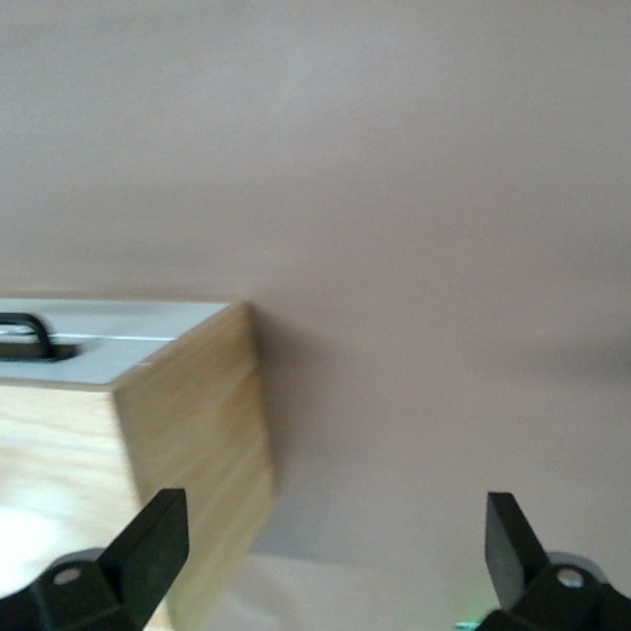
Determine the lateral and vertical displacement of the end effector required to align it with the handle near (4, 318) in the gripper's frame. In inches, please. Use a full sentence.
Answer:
Aligning the claw with the handle near (4, 318) in the gripper's frame takes 11.2 in left and 1.2 in up.
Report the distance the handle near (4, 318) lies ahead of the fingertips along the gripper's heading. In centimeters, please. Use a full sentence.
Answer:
Depth-wise, along the approach, the handle near (4, 318) lies in front of the fingers by 24.8 cm.
